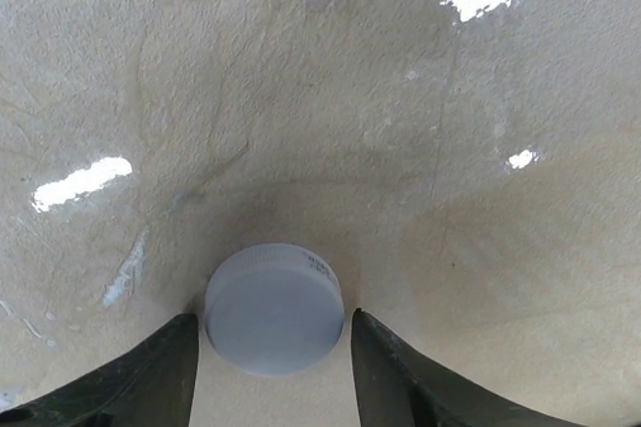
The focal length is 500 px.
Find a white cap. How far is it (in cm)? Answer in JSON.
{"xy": [275, 309], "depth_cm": 13.8}
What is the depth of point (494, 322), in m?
0.159
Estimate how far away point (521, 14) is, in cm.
11.5
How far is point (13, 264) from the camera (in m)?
0.138
